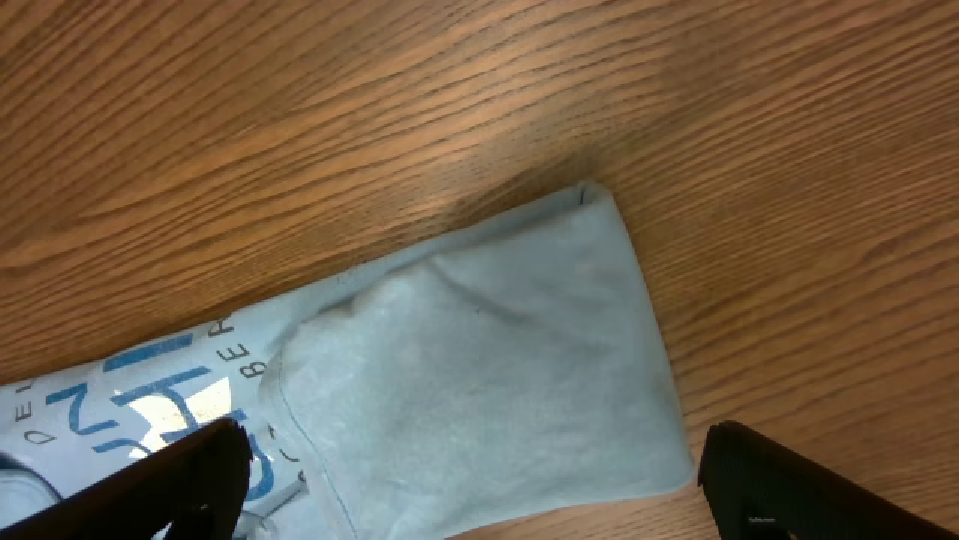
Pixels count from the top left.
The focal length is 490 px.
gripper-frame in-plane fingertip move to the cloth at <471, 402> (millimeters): left by 2 / down by 77
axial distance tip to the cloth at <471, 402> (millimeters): 105
